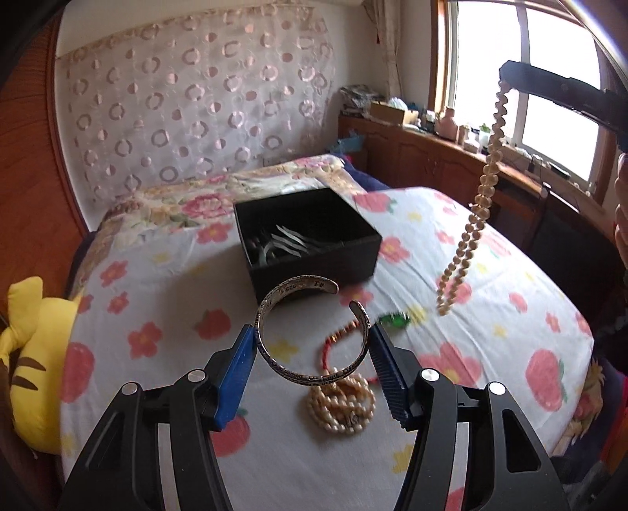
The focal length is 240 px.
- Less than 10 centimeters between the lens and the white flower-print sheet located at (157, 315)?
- no
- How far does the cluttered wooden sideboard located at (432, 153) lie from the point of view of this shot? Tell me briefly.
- 127.8 centimeters, roughly.
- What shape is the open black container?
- A rectangular box
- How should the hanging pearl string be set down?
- Lower it slowly and let it settle before releasing, so it doesn't tangle or snap.
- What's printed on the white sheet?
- Strawberries and flowers
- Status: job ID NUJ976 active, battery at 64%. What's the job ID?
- NUJ976
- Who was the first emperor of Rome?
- Augustus was the first Roman emperor.
